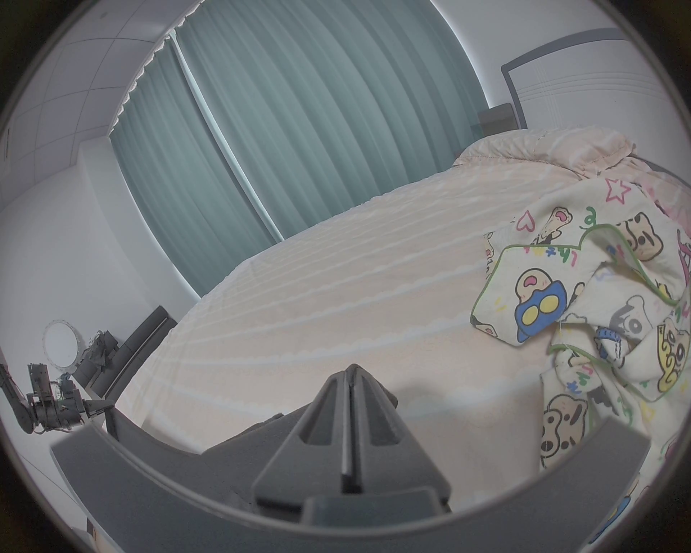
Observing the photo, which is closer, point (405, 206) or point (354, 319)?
point (354, 319)

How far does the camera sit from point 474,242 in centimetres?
25.3

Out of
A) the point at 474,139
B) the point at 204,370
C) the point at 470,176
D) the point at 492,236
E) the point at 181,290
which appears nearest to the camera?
the point at 492,236

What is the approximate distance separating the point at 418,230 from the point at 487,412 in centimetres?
34.9

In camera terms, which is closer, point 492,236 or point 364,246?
point 492,236

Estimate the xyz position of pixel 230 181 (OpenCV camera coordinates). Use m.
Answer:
(-0.918, -0.759, 1.251)

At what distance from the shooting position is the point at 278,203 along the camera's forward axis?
132.6cm

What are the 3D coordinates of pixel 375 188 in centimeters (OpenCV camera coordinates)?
(21.2, -60.6, 120.1)

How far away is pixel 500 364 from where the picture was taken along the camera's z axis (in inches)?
4.52

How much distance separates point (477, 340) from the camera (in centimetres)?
14.3

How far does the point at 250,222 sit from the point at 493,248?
64.60 inches

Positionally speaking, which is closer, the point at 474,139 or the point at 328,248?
the point at 328,248

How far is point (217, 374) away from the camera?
0.903ft

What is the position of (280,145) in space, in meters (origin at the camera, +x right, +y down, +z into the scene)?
(-0.447, -0.903, 1.092)

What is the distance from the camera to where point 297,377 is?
206 mm

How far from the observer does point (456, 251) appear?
0.258m

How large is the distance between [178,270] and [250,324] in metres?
2.373

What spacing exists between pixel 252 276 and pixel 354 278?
57.6 cm

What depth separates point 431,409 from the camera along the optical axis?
0.118 meters

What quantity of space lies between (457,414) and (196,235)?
2207 mm

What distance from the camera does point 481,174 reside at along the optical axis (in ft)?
1.573

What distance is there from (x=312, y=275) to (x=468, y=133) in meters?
1.403

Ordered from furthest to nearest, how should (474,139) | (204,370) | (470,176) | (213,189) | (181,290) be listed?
1. (181,290)
2. (213,189)
3. (474,139)
4. (470,176)
5. (204,370)
